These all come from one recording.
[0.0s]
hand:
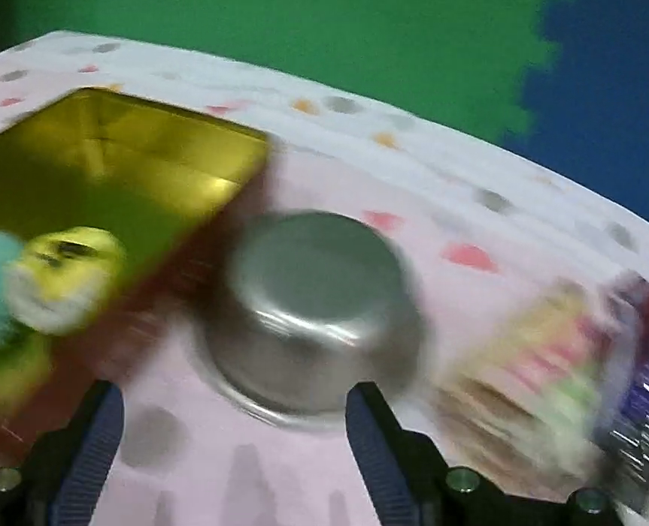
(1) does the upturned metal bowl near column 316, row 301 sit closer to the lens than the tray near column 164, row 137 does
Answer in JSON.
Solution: {"answer": true}
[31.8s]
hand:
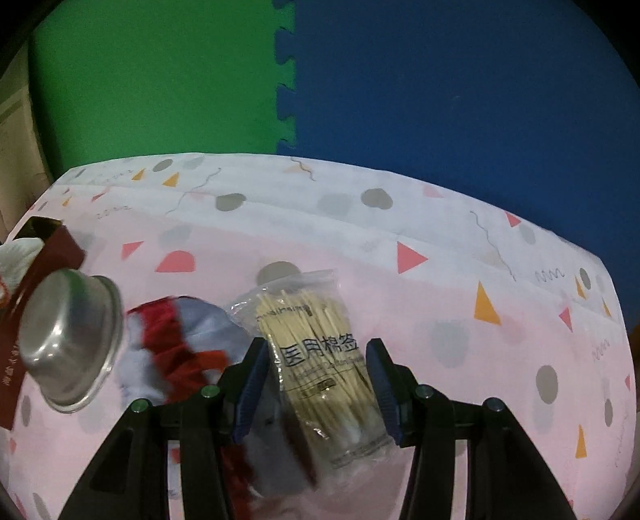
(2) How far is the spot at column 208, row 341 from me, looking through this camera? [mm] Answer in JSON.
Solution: {"answer_mm": 110}
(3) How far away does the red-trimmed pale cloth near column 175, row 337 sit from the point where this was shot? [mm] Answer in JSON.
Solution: {"answer_mm": 104}
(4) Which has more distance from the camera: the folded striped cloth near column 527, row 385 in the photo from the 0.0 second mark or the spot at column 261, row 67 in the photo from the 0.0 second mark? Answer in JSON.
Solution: {"answer": "spot at column 261, row 67 in the photo from the 0.0 second mark"}
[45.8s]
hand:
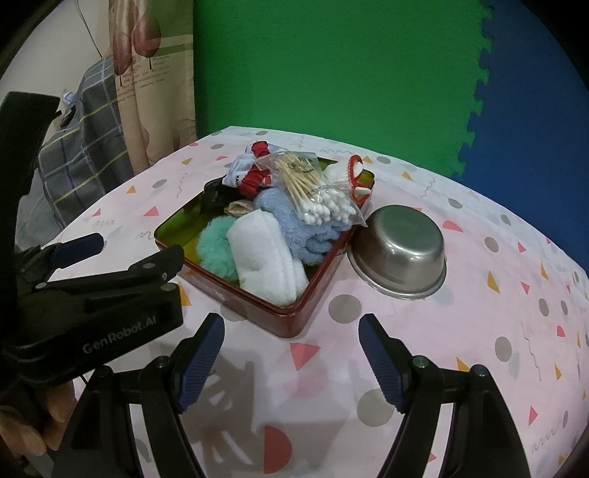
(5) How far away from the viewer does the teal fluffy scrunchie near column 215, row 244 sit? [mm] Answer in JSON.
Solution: {"answer_mm": 225}
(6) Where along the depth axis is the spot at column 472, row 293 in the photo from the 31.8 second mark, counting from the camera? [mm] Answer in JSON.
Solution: {"answer_mm": 165}
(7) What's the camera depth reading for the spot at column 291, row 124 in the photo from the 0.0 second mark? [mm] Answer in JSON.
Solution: {"answer_mm": 387}
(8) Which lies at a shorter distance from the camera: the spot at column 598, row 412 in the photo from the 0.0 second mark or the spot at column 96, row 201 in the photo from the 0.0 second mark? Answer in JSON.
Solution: {"answer": "spot at column 598, row 412 in the photo from the 0.0 second mark"}
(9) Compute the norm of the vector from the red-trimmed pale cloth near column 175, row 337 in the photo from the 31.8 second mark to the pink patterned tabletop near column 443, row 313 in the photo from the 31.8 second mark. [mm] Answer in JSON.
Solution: {"answer_mm": 164}
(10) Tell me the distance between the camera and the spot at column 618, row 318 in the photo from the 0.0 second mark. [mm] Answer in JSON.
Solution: {"answer_mm": 214}
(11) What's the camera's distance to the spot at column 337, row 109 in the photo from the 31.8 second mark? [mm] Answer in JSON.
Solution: {"answer_mm": 239}
